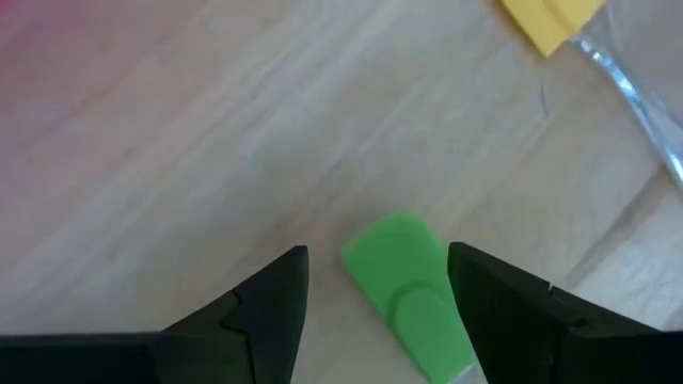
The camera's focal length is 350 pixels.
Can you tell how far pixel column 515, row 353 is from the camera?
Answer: Roughly 7.2 centimetres.
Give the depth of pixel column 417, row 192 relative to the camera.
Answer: Estimated at 12.0 centimetres.
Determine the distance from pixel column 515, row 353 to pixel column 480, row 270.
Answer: The distance is about 2.0 centimetres.
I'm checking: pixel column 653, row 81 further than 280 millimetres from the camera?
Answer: No.
